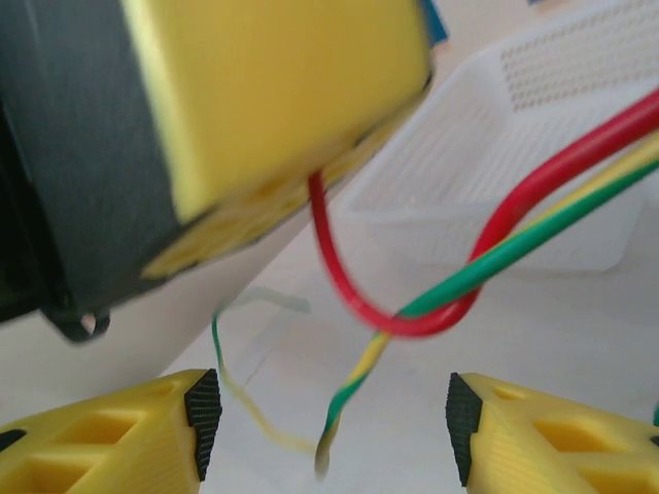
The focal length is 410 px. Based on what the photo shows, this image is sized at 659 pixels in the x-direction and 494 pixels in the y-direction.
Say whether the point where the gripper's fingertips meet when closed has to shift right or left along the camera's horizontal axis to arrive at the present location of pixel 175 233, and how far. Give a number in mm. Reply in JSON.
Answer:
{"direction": "left", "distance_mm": 22}

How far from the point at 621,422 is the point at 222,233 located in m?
0.08

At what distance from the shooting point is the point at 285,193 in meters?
0.07

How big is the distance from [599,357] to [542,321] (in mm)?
49

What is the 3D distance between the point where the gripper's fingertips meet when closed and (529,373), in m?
0.24

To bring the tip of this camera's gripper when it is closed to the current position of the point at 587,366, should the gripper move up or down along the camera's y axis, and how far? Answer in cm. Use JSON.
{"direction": "down", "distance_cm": 4.5}

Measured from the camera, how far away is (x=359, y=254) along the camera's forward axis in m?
0.54

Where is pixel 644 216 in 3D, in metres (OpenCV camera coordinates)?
(0.254, -0.024, 0.321)

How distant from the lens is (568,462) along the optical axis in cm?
5.9

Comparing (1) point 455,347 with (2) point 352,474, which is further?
(1) point 455,347

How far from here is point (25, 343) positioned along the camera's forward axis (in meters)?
0.57

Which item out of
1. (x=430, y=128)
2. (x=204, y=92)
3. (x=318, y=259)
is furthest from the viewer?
(x=318, y=259)

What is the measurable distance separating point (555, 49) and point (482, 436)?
545 mm

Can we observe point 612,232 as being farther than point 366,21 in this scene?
Yes

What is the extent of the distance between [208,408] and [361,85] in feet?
0.24

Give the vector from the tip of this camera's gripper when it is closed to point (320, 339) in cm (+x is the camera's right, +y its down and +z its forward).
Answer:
(-0.9, 6.8, 35.5)

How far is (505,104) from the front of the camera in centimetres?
54.9

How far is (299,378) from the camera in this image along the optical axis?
42.1 cm

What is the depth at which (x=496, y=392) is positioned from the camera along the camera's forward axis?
81 mm

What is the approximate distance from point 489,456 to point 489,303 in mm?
297

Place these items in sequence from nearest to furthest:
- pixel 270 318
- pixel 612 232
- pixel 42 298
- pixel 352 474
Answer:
pixel 42 298, pixel 612 232, pixel 352 474, pixel 270 318

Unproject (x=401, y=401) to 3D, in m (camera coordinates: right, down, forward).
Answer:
(0.059, 0.125, 0.326)

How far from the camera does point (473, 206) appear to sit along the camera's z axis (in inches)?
11.16

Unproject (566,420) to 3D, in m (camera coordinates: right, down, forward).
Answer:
(0.042, 0.031, 0.071)

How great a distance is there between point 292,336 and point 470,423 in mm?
416

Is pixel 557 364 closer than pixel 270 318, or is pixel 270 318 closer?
pixel 557 364

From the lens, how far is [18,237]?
0.252 feet
